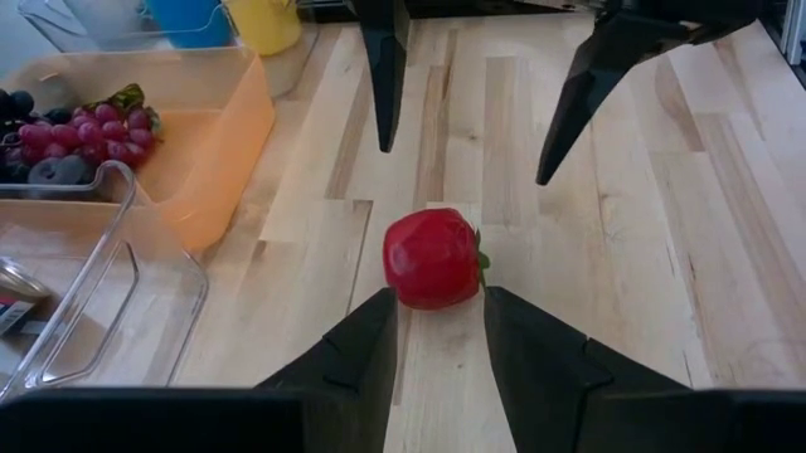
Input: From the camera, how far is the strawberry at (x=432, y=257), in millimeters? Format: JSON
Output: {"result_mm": 232}
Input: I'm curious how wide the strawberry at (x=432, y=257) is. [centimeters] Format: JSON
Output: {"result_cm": 5.9}
